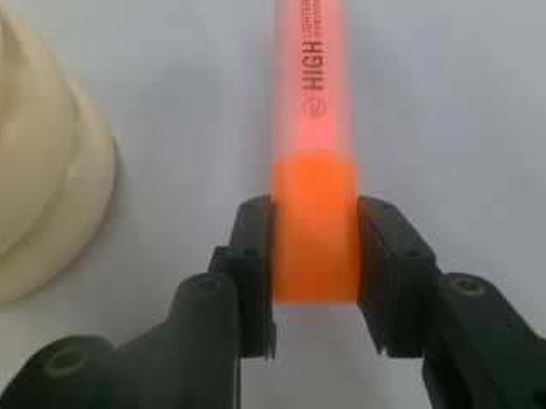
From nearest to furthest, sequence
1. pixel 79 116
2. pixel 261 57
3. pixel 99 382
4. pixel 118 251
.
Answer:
pixel 99 382 < pixel 79 116 < pixel 118 251 < pixel 261 57

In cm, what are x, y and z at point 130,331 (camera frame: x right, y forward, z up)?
(-5.4, 14.1, -4.8)

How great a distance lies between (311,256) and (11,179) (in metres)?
0.081

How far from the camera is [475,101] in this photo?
16.4 cm

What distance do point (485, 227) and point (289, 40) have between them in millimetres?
107

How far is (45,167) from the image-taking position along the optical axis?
107mm

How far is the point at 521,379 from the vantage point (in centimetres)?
4.8

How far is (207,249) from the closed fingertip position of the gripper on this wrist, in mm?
54

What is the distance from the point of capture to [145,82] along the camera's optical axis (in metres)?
0.173

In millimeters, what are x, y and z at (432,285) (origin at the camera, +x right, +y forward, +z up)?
(30, 70, -15)

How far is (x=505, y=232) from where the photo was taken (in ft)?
0.479

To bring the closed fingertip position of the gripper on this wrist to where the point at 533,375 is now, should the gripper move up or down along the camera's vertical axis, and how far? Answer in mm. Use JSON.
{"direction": "down", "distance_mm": 16}

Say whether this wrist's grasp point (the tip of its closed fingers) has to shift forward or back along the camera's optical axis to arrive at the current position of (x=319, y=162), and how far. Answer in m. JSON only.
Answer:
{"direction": "back", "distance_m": 0.024}

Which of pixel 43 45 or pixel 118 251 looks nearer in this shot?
pixel 43 45

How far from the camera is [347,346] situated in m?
0.136

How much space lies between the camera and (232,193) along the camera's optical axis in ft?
0.511

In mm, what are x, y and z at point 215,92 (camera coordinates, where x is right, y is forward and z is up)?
(-26, 170, 51)

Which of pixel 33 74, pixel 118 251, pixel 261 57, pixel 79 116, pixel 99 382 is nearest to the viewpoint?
pixel 99 382

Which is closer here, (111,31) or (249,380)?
(249,380)

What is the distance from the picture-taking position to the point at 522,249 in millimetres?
144

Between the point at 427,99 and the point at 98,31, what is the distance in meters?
0.161

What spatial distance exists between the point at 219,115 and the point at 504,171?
0.125 m

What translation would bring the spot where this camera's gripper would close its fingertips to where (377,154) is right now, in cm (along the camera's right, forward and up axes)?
(3.4, 4.6, 2.8)

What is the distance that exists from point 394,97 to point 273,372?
0.414ft

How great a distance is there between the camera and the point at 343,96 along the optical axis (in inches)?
3.77

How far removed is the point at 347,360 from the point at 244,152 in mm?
93

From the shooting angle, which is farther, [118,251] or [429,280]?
[118,251]
